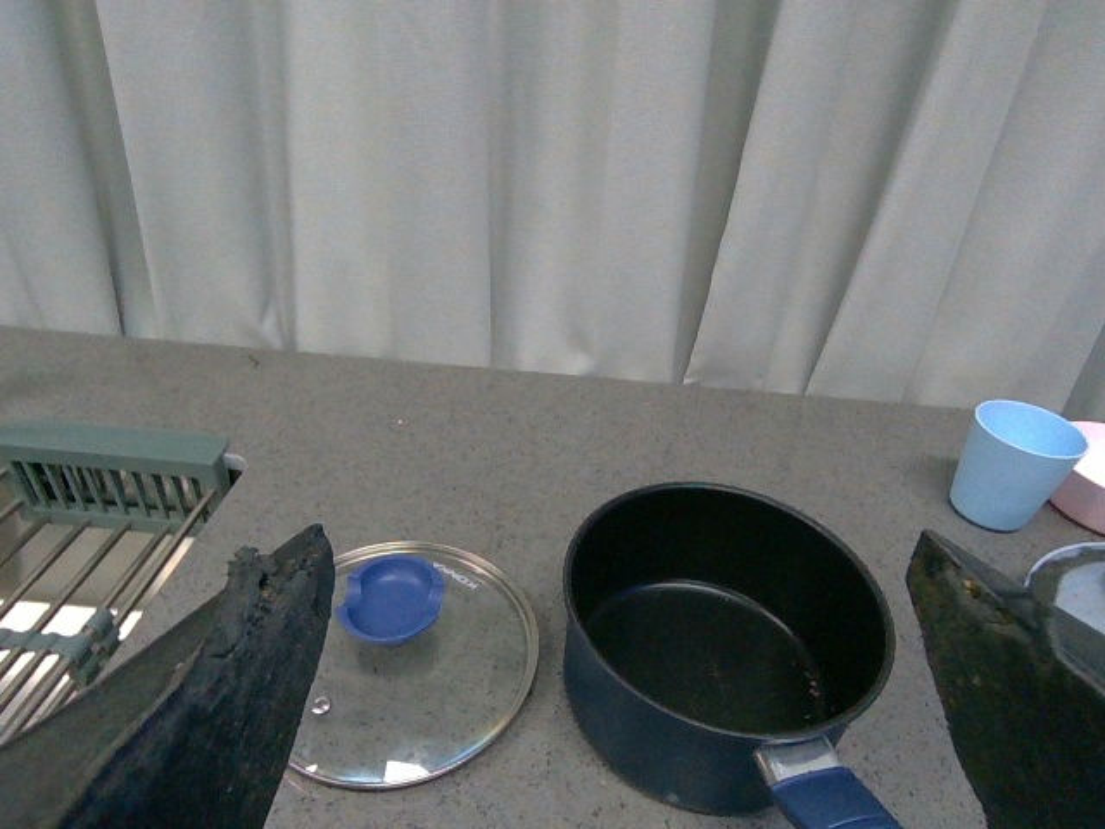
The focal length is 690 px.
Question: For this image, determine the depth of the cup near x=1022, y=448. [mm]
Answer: Around 498 mm.

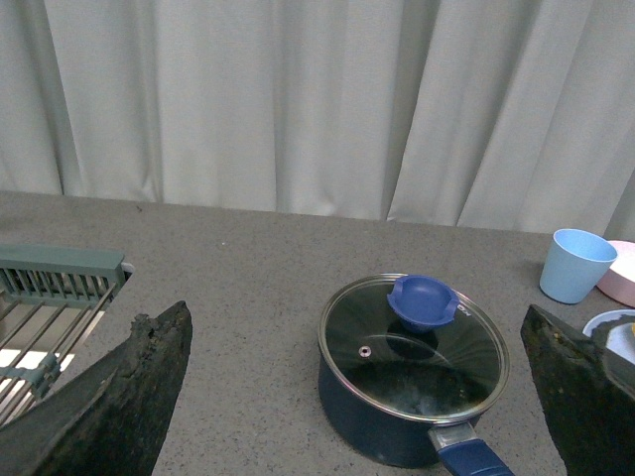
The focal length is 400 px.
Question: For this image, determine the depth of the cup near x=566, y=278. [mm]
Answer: Around 529 mm.

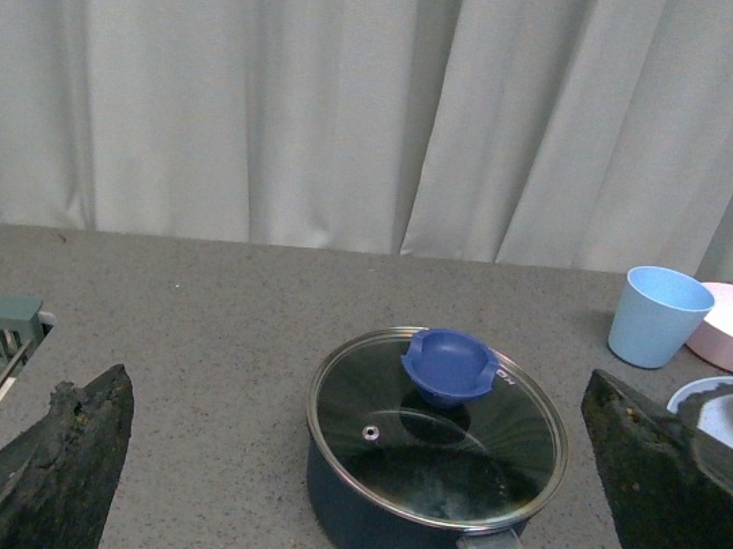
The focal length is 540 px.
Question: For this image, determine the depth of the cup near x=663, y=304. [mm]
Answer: Around 502 mm.

